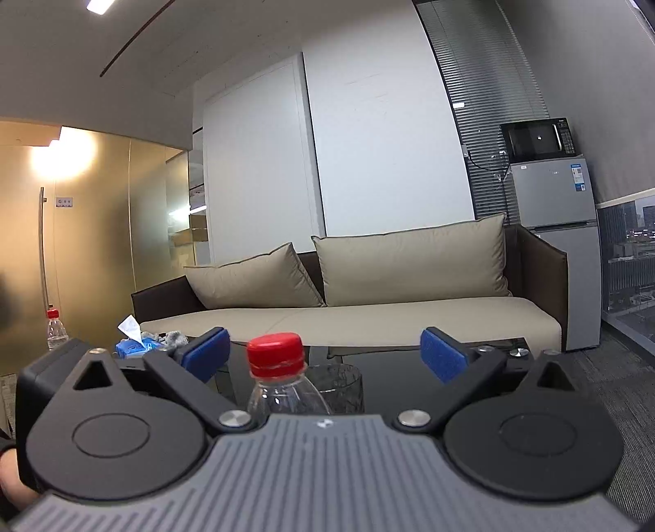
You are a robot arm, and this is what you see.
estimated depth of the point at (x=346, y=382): 1.1 feet.
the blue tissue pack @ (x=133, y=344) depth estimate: 1.9 feet.
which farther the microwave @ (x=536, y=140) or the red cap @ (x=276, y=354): The microwave.
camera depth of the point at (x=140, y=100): 9.4 feet.
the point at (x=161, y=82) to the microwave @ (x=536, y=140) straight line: 13.3 feet.
